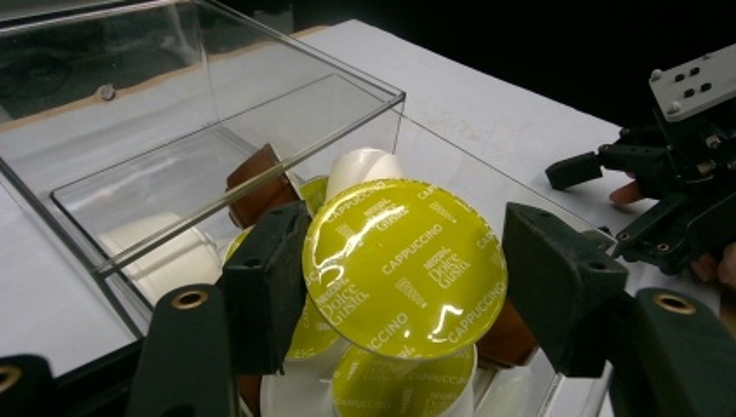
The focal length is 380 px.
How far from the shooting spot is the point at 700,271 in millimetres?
235

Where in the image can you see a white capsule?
(360, 167)
